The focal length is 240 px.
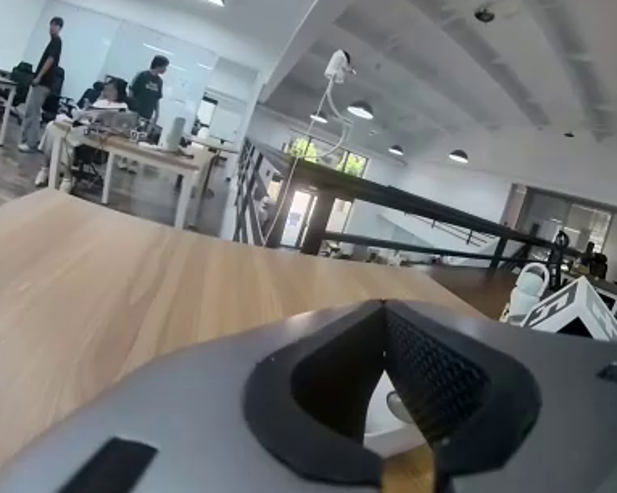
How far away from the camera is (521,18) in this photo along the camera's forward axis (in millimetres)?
1259

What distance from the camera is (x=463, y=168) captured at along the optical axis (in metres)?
4.81

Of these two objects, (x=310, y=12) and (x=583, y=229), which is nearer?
(x=310, y=12)

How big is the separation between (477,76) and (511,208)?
3224 mm

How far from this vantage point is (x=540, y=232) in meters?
4.14

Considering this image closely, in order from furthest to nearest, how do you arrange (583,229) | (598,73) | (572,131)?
1. (583,229)
2. (572,131)
3. (598,73)

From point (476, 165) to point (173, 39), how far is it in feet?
22.99

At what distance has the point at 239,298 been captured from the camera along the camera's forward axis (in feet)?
1.55

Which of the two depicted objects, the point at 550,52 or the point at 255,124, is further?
the point at 255,124

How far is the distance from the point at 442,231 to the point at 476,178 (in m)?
1.55

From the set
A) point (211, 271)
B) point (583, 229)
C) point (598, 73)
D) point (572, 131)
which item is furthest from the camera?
point (583, 229)

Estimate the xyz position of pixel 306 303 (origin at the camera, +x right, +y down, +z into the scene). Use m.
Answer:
(-0.005, 0.116, 0.516)

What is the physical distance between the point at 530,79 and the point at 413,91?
8.503ft

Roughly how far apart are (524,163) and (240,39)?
21.824 ft

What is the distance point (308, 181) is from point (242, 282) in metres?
0.43

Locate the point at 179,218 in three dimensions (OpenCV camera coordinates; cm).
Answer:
(-81.7, -14.5, 155.1)

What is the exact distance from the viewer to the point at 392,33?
2.83m

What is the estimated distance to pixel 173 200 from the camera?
10.668 ft

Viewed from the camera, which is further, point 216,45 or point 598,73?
point 216,45

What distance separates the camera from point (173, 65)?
143.85 inches

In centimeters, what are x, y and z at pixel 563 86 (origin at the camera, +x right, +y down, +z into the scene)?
(386.4, -233.6, 185.2)

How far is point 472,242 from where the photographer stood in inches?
181.25

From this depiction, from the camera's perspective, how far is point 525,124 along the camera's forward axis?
350.7 cm
